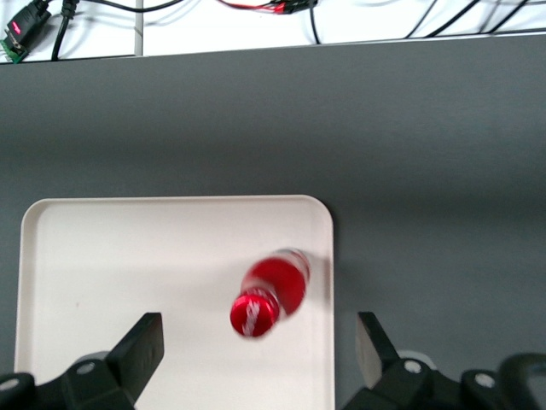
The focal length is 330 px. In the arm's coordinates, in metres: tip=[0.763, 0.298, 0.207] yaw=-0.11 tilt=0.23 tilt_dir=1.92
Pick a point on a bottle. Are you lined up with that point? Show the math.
Bottle: pixel (270, 293)
Going straight down, the gripper lands at: (267, 301)
Offset right in the picture: about 0.001 m
Offset up in the picture: about 0.003 m
Picture right, in the arm's axes = (cos(yaw), sin(yaw)) = (cos(-0.11), sin(-0.11)) = (0.994, -0.110)
Picture up, in the arm's axes = (-sin(yaw), cos(yaw)) = (0.110, 0.994)
Move = offset right * picture right + offset up * picture up = 0.001 * (0.994, -0.110) + 0.003 * (0.110, 0.994) = (0.001, 0.003) m
Goal = tip + move = (0.763, 0.298) + (0.001, 0.003) = (0.764, 0.301) m
Length of the move = sqrt(0.001^2 + 0.003^2) = 0.003 m
Lined up (within 0.02 m)? 0.003 < 0.02, so yes
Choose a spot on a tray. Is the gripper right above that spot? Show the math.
Tray: pixel (129, 255)
Going straight down, the gripper lands at: (267, 301)
Offset right in the picture: about -0.192 m
Offset up in the picture: about 0.015 m
Picture right, in the arm's axes = (cos(yaw), sin(yaw)) = (cos(-0.11), sin(-0.11)) = (0.994, -0.110)
Picture up, in the arm's axes = (-sin(yaw), cos(yaw)) = (0.110, 0.994)
Move = offset right * picture right + offset up * picture up = -0.192 * (0.994, -0.110) + 0.015 * (0.110, 0.994) = (-0.189, 0.036) m
Goal = tip + move = (0.763, 0.298) + (-0.189, 0.036) = (0.574, 0.334) m
Length of the move = sqrt((-0.189)^2 + 0.036^2) = 0.192 m
Lined up (within 0.02 m)? 0.192 >= 0.02, so no
